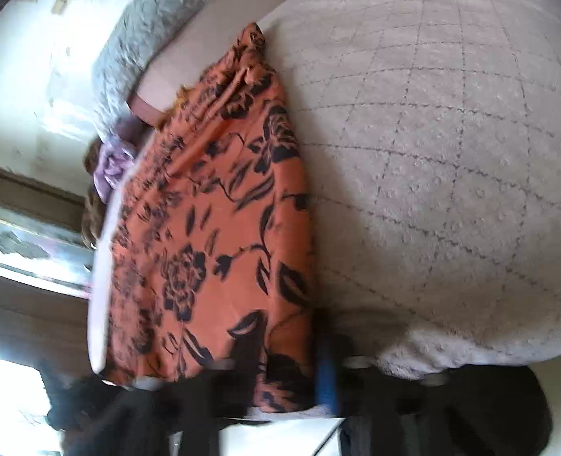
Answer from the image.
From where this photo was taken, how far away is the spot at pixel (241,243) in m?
0.174
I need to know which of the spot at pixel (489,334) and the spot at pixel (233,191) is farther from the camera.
spot at pixel (233,191)
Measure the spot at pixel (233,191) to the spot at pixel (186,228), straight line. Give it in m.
0.076
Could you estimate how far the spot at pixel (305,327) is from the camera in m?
0.102
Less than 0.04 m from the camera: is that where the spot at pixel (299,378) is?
no
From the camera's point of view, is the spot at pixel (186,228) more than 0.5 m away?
no
